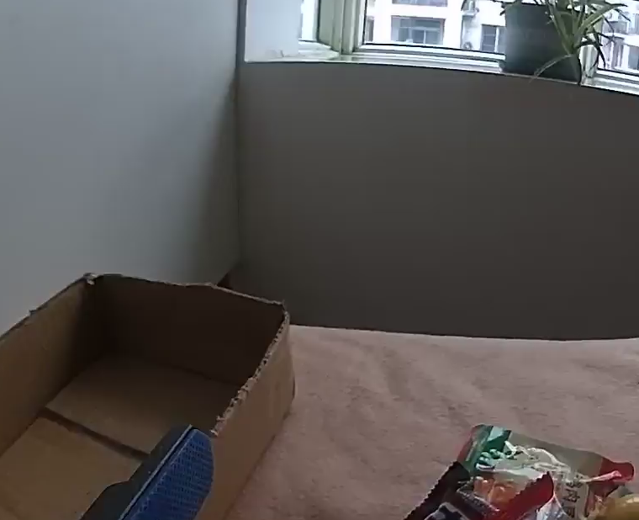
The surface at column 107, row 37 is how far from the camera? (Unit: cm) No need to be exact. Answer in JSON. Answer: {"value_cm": 44}
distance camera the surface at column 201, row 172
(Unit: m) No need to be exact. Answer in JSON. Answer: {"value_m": 0.69}
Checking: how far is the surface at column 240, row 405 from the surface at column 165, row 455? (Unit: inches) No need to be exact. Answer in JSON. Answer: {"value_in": 5}
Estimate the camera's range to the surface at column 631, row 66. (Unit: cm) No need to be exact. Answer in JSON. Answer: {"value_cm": 126}
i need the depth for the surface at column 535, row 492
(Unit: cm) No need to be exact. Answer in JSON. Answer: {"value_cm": 19}
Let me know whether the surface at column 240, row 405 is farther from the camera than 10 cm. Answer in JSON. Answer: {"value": true}
